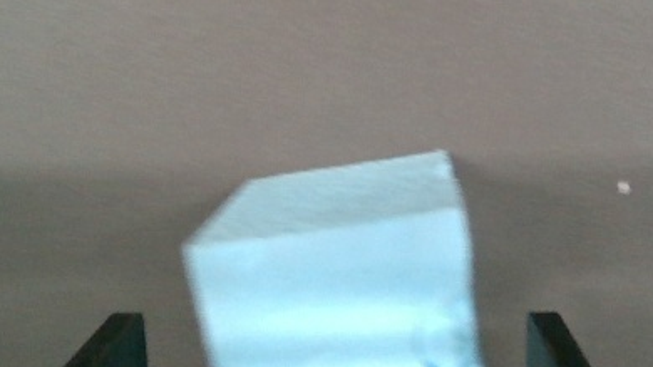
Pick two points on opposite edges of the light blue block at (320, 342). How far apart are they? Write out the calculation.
Physical span ~ 5.4 cm
Edge pixels: (209, 359), (474, 319)
Apparent span = sqrt((474 - 209)**2 + (359 - 319)**2) = 268 px
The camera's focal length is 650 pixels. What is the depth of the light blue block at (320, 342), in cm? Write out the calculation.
Distance = focal length * physical span / apparent span = 650 * 5.4 / 268 = 13.1 cm
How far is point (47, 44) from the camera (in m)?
0.185
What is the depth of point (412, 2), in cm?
18.0
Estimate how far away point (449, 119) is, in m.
0.183
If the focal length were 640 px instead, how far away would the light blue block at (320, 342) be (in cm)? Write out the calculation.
Distance = focal length * physical span / apparent span = 640 * 5.4 / 268 = 12.9 cm
